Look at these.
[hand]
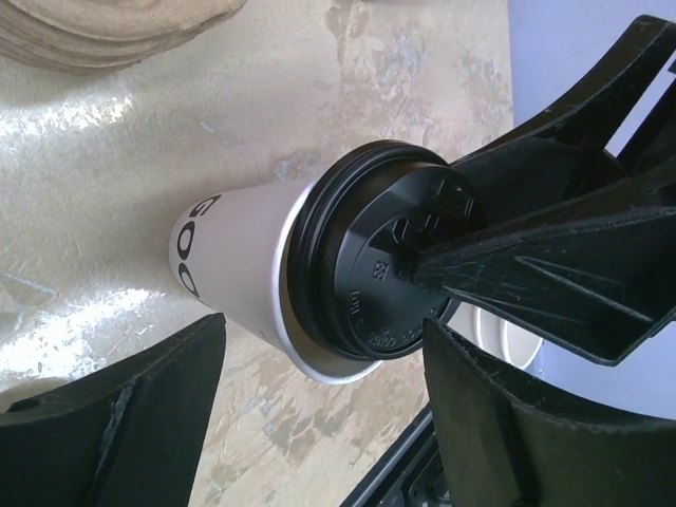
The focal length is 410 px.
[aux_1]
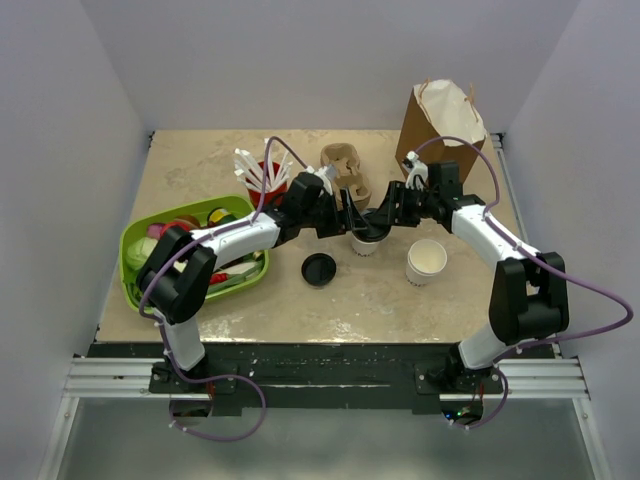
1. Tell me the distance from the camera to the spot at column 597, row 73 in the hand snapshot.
6.6 inches.
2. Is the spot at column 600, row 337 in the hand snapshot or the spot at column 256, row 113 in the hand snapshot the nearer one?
The spot at column 600, row 337 in the hand snapshot.
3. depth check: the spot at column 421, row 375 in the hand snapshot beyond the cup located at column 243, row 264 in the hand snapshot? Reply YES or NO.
YES.
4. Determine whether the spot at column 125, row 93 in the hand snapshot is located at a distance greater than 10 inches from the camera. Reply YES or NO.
NO.
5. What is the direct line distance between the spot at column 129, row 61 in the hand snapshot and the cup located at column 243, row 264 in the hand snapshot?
3.1 inches.
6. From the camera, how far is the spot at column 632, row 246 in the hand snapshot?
5.2 inches.
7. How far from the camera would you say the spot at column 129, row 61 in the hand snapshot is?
5.5 inches.
